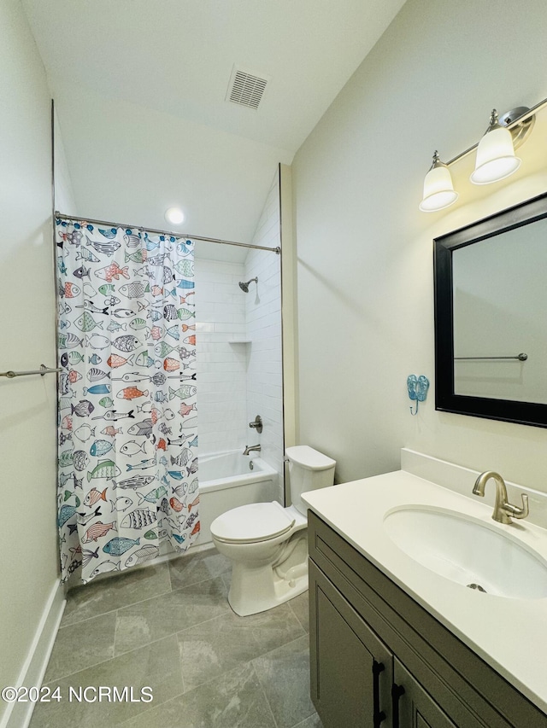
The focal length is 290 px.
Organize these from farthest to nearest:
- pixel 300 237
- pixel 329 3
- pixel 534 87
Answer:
pixel 300 237
pixel 329 3
pixel 534 87

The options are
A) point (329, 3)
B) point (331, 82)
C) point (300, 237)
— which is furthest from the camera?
point (300, 237)

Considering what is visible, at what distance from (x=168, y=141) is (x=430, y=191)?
1763 millimetres

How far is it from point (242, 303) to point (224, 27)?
1.93 metres

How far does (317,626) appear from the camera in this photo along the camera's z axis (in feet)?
3.23

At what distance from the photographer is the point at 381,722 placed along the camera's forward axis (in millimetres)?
703

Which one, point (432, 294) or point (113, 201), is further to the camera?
point (113, 201)

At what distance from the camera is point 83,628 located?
149 cm

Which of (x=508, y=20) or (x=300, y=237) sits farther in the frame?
(x=300, y=237)

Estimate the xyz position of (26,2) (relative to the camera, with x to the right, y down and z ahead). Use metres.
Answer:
(-1.06, -1.55, 1.26)

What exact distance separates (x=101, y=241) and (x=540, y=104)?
6.62 feet

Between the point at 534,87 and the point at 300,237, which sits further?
the point at 300,237

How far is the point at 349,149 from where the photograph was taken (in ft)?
5.31

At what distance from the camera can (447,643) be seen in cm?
56

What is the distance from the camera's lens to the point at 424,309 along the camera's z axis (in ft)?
3.94

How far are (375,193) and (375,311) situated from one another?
0.58m

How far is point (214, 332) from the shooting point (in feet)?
9.55

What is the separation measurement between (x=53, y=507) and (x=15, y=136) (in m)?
1.75

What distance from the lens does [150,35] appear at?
4.56 ft

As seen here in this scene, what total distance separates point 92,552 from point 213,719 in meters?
1.05

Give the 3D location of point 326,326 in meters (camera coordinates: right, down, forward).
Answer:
(0.33, -0.23, 1.84)

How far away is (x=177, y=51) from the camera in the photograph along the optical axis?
1.46 meters

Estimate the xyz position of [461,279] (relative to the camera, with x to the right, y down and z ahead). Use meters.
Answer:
(0.68, -0.31, 1.07)
